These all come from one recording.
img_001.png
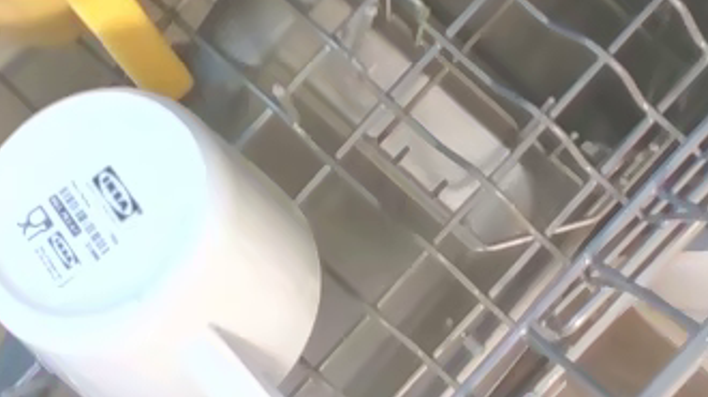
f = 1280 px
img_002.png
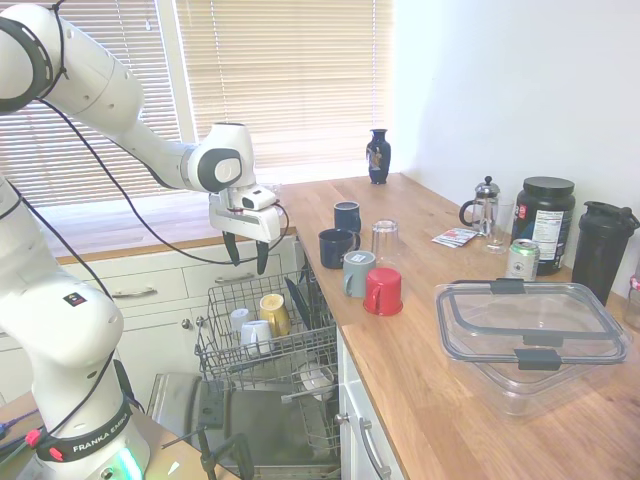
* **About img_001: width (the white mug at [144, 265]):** 11.9 cm.
